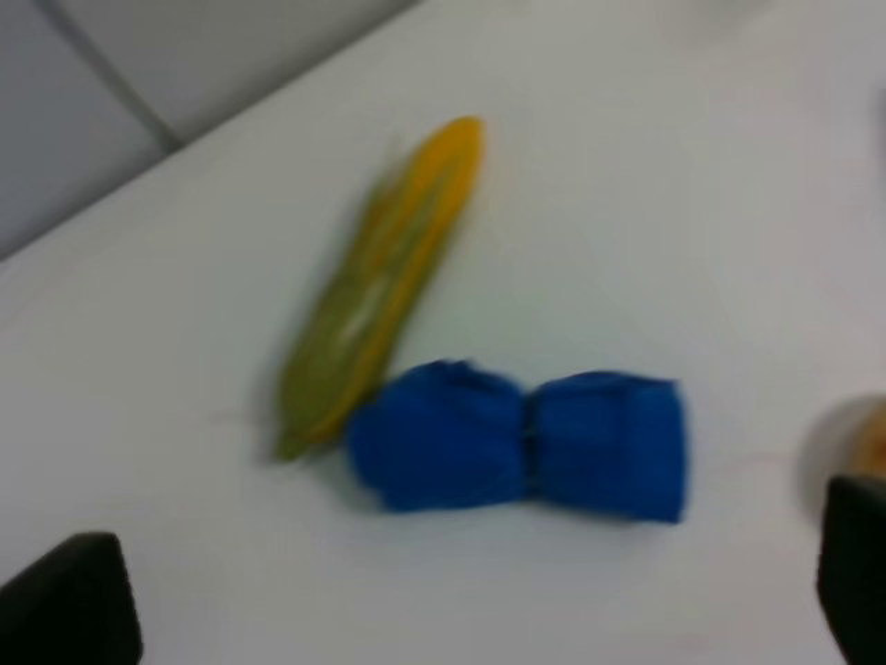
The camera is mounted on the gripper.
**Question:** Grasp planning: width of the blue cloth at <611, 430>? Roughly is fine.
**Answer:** Probably around 7 cm.

